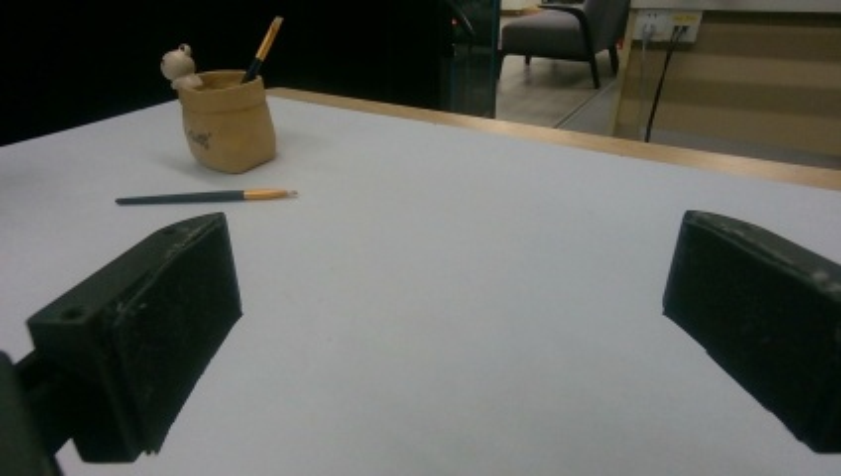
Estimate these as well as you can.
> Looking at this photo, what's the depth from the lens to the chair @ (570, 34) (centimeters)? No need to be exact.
301 cm
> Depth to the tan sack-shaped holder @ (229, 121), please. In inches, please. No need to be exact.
15 in
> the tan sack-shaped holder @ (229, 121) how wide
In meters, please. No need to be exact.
0.08 m
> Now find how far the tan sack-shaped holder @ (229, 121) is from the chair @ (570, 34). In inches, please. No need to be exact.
126 in
